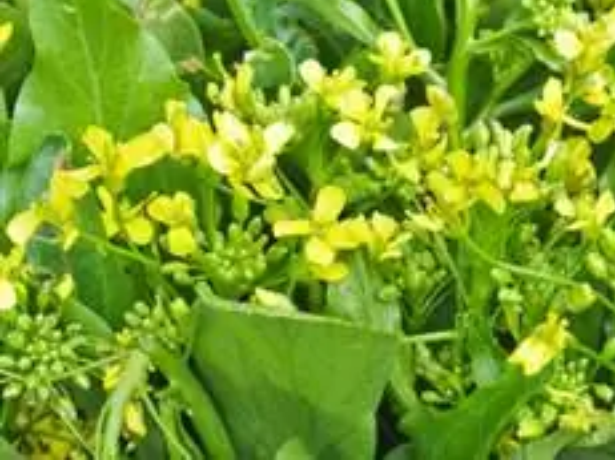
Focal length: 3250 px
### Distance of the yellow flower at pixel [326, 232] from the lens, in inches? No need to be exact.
About 22 inches.

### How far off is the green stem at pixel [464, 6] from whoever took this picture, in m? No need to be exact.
About 0.61 meters.

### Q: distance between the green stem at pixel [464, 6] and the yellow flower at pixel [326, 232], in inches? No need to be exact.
About 3 inches.

